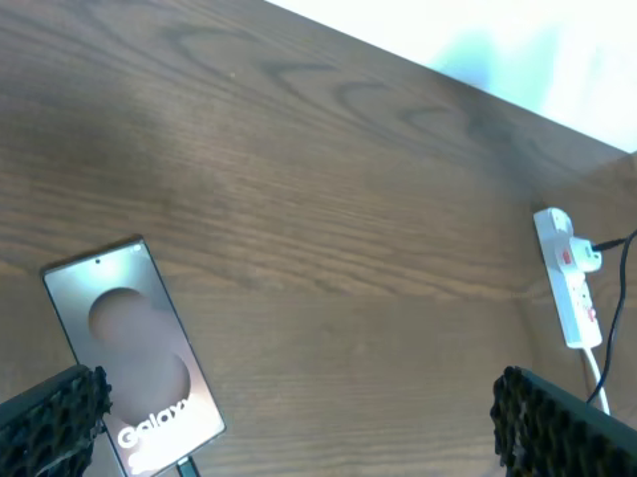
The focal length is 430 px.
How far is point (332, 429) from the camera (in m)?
0.384
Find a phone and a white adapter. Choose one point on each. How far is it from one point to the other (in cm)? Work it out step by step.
Phone: at (117, 316), depth ≈ 31.5 cm
White adapter: at (571, 259), depth ≈ 59.9 cm
Difference in the image plane ≈ 51.3 cm
Depth difference = 59.9 - 31.5 = 28.4 cm
Distance = sqrt(difference in the image plane^2 + depth difference^2) = sqrt(51.3^2 + 28.4^2) = 58.6 cm
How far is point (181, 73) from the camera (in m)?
0.419
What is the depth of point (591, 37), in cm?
61.4
